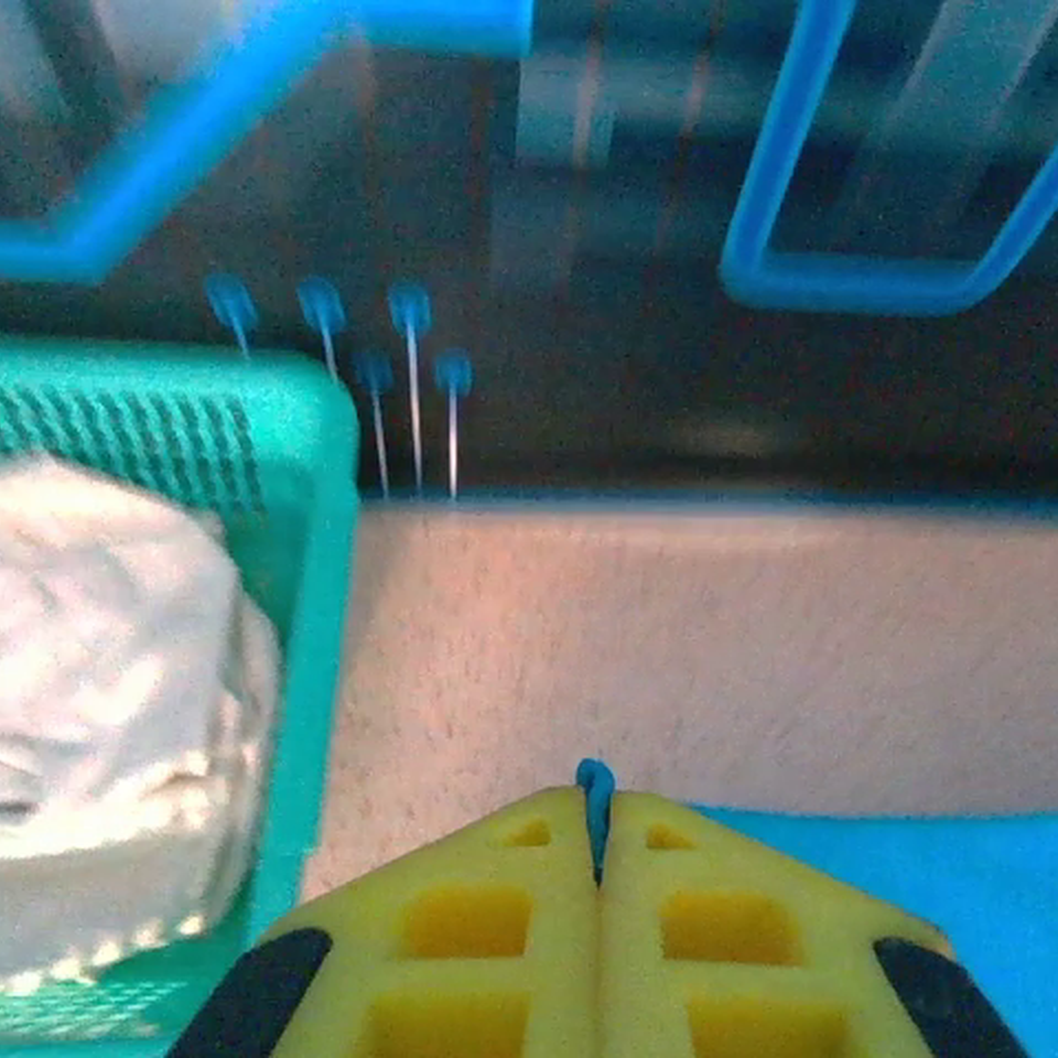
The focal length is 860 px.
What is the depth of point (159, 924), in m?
0.307
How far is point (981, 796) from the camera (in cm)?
41.7
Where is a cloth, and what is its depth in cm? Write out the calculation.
Position in the image: (80, 655)
Edge pixels: (79, 470), (79, 975)
Size in the image = 975 - 470 = 505 px
Real size ~ 20.6 cm
Depth = focal length * real size / size in the image = 860 * 20.6 / 505 = 35.1 cm
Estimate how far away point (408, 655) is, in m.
0.417
